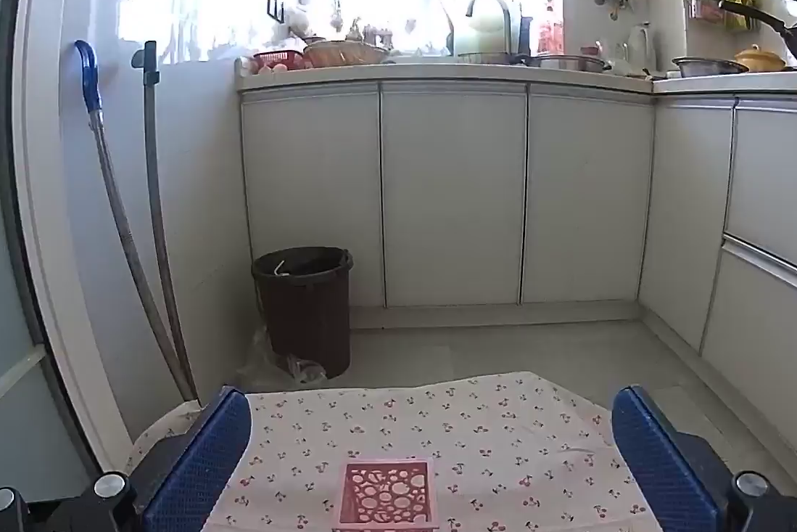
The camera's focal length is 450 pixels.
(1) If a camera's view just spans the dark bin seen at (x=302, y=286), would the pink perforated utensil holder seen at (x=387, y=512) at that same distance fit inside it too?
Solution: yes
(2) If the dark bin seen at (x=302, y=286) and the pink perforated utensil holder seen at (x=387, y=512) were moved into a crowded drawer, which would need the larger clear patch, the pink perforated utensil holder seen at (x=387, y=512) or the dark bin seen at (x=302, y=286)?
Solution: the dark bin
